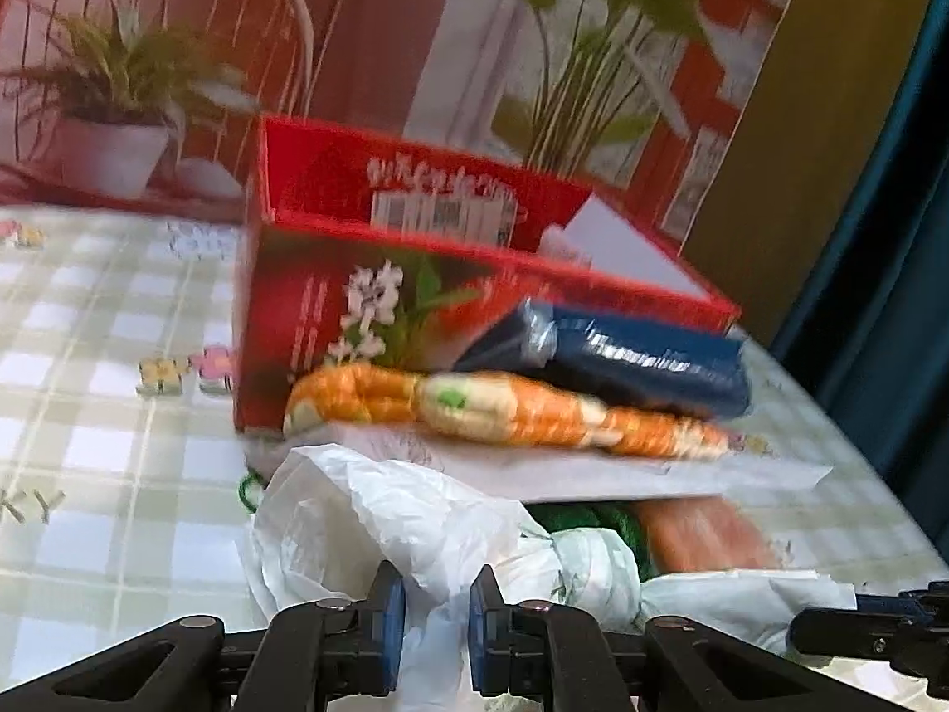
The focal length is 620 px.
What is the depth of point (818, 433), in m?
0.572
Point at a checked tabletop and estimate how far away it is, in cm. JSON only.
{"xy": [27, 407], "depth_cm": 30.0}
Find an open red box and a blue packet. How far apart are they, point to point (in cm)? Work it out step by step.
Open red box: pixel (359, 299), depth ≈ 30.4 cm
Blue packet: pixel (643, 359), depth ≈ 25.3 cm
Difference across the image ≈ 13.1 cm
Depth difference = 30.4 − 25.3 = 5.1 cm
Total distance = √(difference across the image² + depth difference²) = √(13.1² + 5.1²) = 14.1 cm
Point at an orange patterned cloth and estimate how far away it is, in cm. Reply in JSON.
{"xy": [509, 407], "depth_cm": 22.5}
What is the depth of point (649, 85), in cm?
60.8
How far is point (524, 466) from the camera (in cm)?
23.1
